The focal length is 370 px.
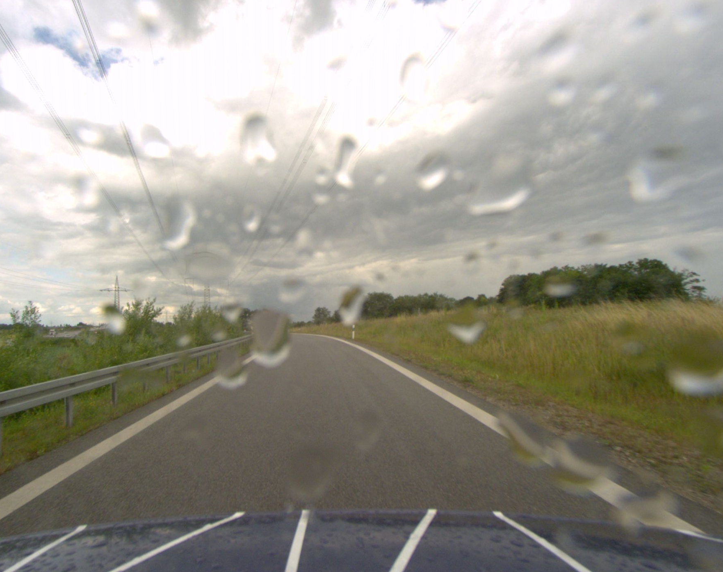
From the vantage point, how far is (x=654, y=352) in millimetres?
9717

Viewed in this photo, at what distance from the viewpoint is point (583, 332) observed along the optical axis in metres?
13.4

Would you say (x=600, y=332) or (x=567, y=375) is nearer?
(x=567, y=375)

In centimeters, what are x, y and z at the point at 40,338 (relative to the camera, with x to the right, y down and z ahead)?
(-972, 153, 983)

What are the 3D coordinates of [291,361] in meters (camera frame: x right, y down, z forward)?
(-2.93, 3.03, 14.66)

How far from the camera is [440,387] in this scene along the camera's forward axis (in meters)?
8.65

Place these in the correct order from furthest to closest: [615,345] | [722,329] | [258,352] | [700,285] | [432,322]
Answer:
[700,285] → [432,322] → [258,352] → [615,345] → [722,329]

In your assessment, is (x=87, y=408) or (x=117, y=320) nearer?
(x=87, y=408)

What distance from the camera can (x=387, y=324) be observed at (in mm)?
37125

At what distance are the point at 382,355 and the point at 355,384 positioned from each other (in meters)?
6.67

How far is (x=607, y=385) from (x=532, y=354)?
3.17 meters

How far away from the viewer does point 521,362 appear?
39.8 feet

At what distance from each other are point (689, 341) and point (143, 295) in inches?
761

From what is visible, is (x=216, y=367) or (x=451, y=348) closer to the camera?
(x=216, y=367)

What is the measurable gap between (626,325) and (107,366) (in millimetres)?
15322

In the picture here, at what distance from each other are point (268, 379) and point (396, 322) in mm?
25735

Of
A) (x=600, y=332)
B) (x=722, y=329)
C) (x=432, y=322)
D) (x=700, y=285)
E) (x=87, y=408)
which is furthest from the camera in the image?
(x=700, y=285)

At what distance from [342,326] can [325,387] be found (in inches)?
1504

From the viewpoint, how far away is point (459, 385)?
355 inches

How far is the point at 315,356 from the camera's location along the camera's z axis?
16041 millimetres

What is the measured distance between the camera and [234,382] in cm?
963

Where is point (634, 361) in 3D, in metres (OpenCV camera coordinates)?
(6.65, 1.95, 10.33)

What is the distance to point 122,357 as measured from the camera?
37.5 ft
